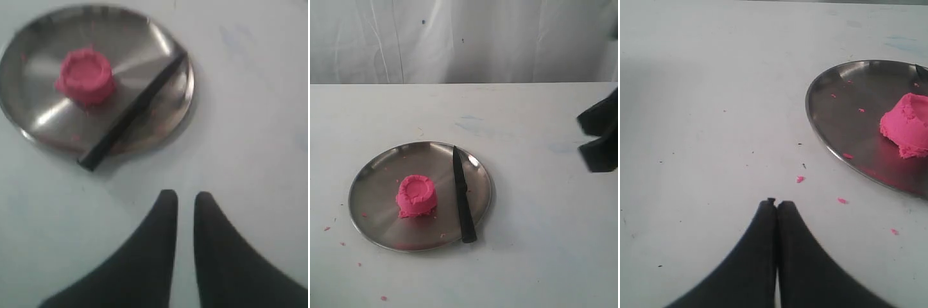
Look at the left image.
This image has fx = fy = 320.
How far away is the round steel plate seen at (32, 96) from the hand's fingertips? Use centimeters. 42.8 cm
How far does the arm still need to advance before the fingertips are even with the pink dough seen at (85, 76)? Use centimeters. 34.9 cm
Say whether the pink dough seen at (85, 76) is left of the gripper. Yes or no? yes
